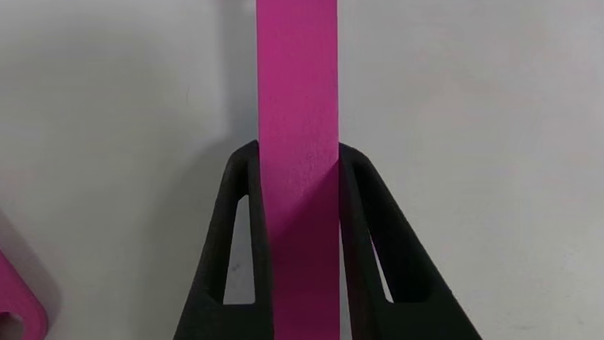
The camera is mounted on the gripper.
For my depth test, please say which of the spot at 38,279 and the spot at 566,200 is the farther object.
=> The spot at 566,200
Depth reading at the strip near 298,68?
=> Approximately 4.4 inches
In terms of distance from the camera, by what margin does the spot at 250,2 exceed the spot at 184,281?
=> Approximately 0.9 inches
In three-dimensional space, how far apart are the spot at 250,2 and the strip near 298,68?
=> Approximately 2.0 inches
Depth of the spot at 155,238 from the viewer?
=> Approximately 5.0 inches
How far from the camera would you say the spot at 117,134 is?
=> Approximately 5.1 inches
